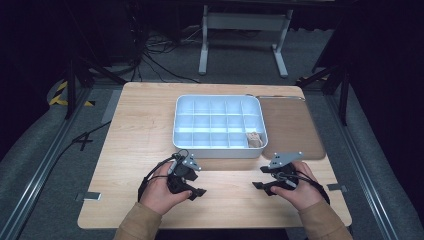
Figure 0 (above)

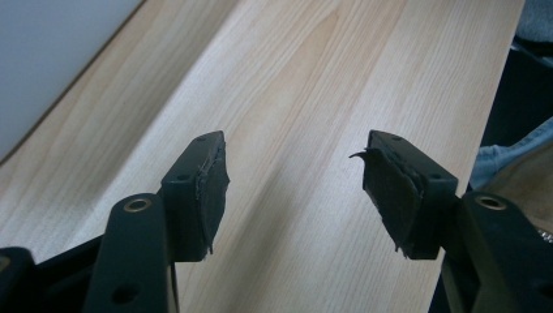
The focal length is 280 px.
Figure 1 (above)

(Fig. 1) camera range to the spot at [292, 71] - 17.0 centimetres
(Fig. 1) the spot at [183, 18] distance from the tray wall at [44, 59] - 7.3 centimetres
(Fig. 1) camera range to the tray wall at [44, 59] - 13.7 centimetres
